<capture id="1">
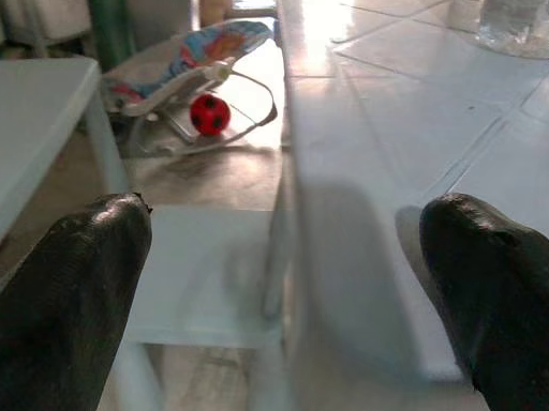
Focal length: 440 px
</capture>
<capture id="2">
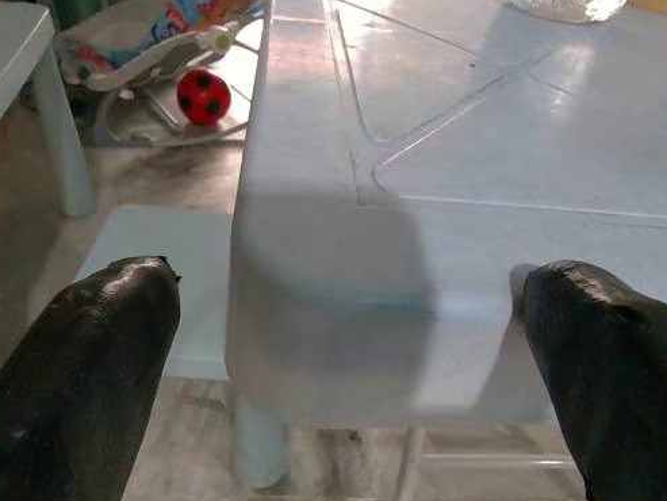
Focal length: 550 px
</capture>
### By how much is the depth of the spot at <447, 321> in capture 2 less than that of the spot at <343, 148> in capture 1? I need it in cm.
5.7

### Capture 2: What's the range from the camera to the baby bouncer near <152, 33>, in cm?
126.0

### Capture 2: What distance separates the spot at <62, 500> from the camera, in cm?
6.1

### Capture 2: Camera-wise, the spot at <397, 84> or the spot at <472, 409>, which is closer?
spot at <472, 409>

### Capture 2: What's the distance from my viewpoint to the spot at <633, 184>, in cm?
15.0

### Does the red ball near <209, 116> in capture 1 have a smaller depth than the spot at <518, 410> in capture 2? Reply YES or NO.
NO

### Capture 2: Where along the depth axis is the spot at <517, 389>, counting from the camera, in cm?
11.4

